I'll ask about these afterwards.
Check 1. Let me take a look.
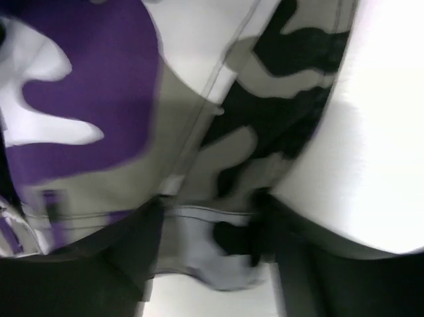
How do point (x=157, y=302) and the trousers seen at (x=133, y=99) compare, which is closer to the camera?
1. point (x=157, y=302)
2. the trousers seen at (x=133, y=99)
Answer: 2
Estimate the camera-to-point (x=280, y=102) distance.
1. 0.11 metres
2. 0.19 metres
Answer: 1
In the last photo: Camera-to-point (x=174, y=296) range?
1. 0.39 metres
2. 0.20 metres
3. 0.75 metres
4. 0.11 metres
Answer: 2
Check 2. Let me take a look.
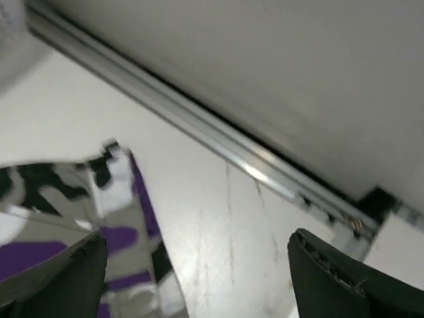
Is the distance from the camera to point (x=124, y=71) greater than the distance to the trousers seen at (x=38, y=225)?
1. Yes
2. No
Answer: 1
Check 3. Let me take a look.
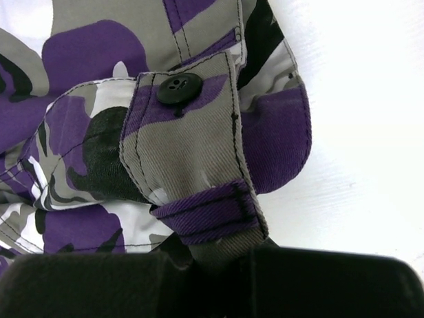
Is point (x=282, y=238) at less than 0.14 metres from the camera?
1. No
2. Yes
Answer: 1
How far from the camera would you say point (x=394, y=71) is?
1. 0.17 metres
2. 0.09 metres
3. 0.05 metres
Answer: 1
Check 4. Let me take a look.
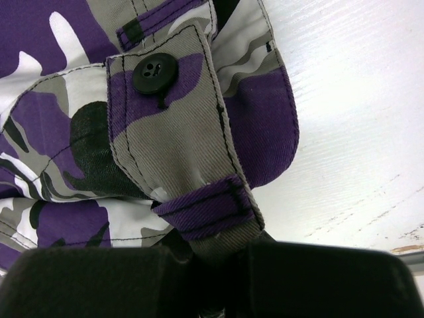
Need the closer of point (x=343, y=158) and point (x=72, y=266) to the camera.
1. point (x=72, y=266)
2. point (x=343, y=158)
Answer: 1
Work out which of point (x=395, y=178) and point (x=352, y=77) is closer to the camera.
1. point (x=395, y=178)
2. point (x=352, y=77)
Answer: 2
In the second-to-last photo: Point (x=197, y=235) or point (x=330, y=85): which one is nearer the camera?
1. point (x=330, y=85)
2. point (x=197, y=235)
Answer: 2
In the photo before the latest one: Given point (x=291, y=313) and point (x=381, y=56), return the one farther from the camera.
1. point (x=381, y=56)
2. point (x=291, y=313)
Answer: 1
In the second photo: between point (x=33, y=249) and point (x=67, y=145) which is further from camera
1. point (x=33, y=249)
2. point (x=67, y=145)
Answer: 2
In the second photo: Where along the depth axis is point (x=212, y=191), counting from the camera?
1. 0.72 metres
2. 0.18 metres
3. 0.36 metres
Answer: 3
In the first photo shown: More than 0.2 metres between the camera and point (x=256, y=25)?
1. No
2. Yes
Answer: 1
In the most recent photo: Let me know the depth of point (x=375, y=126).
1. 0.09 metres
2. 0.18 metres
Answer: 2
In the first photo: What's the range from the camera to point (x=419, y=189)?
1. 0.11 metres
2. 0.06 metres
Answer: 1
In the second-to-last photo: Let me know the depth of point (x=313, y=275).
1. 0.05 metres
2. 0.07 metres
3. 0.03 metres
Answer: 3
